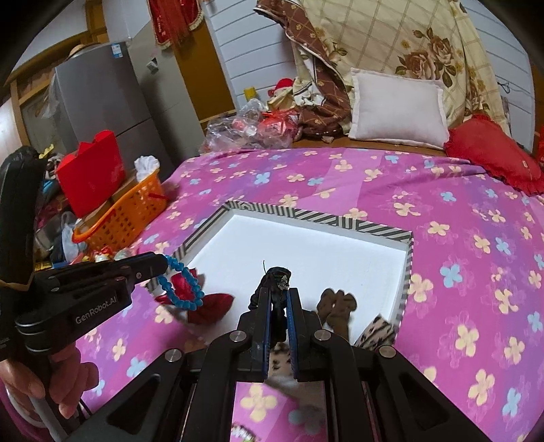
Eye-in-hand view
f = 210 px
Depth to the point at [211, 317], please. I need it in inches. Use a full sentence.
The camera sees the point at [211, 317] at a depth of 9.5 in.

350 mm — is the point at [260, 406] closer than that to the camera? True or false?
true

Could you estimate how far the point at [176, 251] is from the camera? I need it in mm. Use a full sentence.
The depth of the point at [176, 251] is 323 mm.

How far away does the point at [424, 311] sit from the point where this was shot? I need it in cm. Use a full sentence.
In camera coordinates, the point at [424, 311] has a depth of 18.5 cm.

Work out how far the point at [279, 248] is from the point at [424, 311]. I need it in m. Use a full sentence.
The distance separating the point at [279, 248] and the point at [424, 311] is roughly 0.220 m.

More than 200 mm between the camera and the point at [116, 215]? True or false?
true

